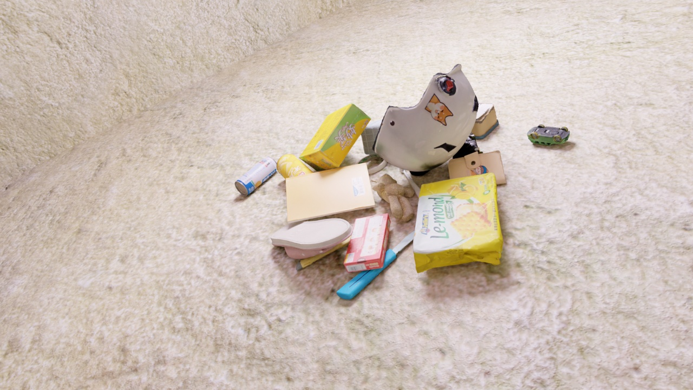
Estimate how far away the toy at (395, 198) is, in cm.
111.9
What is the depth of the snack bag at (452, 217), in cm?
95.2
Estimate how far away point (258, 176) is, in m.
1.439
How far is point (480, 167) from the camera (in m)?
1.075
